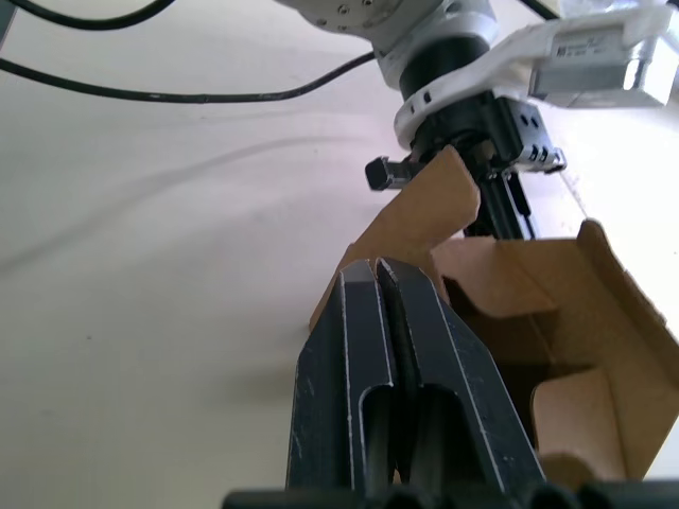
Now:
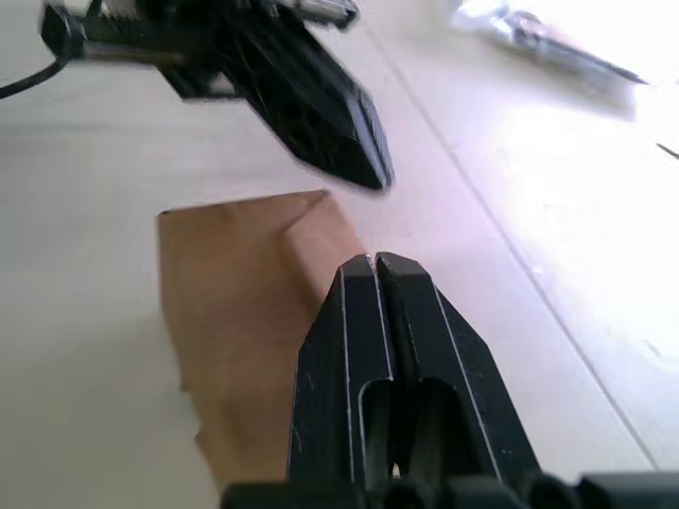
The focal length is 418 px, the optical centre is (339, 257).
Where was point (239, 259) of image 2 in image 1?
hidden
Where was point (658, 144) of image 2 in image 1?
out of view
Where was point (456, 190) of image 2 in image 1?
hidden
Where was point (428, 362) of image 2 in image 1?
on the gripper
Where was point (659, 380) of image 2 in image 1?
out of view
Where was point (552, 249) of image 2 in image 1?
out of view
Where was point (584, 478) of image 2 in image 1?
on the gripper
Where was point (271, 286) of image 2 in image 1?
hidden
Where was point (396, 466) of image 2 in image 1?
on the gripper
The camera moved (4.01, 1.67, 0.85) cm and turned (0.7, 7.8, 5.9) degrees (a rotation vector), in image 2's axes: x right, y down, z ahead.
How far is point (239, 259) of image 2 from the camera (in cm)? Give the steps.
In image 1: hidden, so can't triangulate
Depth ≈ 12.2 cm
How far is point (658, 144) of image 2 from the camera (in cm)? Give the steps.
In image 1: out of view, so can't triangulate
Depth ≈ 38.9 cm
